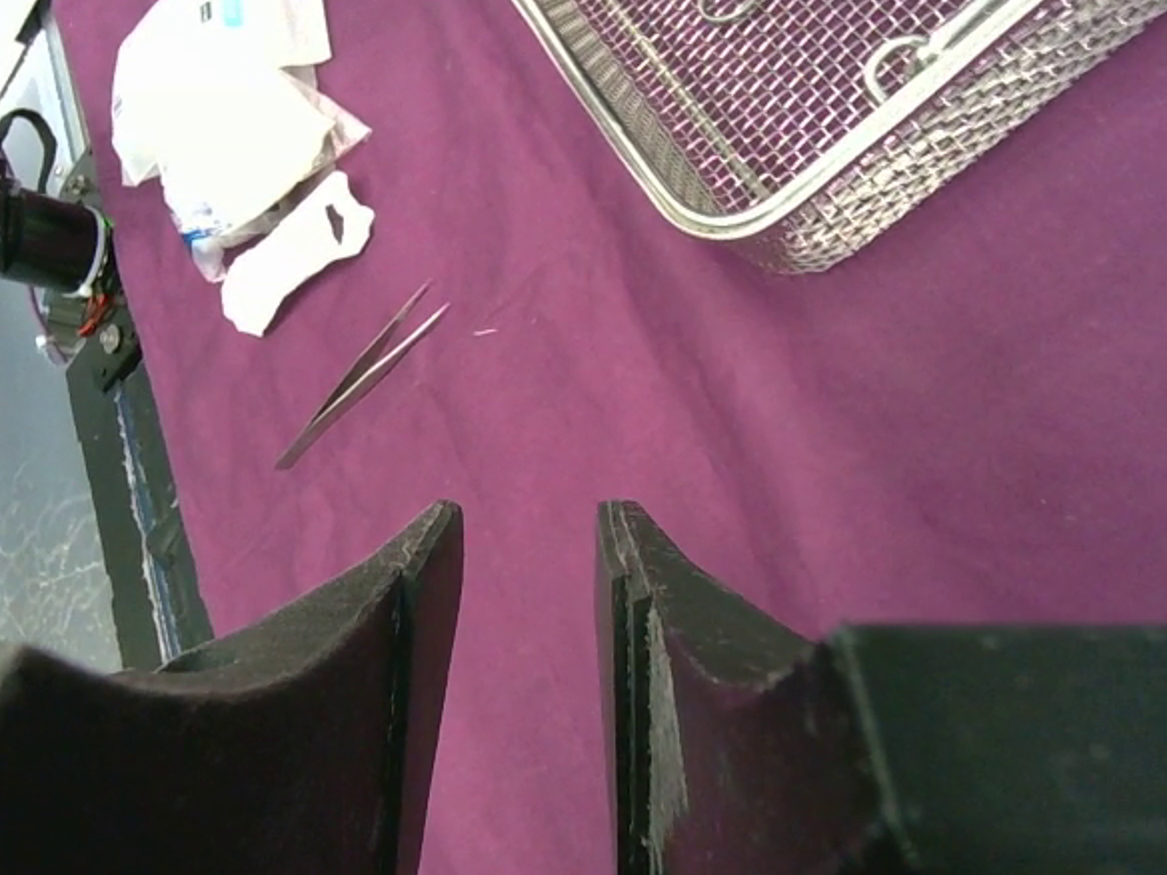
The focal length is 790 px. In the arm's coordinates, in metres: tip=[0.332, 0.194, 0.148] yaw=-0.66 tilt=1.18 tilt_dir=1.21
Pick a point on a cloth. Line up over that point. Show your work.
Cloth: pixel (942, 428)
Spot straight below the gripper: (766, 543)
Error right in the image ≈ 0.057 m
Error up in the image ≈ 0.031 m
Image right, in the arm's axes = (cos(yaw), sin(yaw)) = (cos(-0.66), sin(-0.66)) = (0.790, -0.613)
Image up, in the arm's axes = (-sin(yaw), cos(yaw)) = (0.613, 0.790)
Move = error right × image right + error up × image up = 0.057 × (0.790, -0.613) + 0.031 × (0.613, 0.790) = (0.064, -0.010) m
Goal = tip + move = (0.332, 0.194) + (0.064, -0.010) = (0.396, 0.184) m
Distance to move = √(0.064² + (-0.010)²) = 0.065 m
Already lined up (within 0.02 m)? 0.065 ≥ 0.02, so no
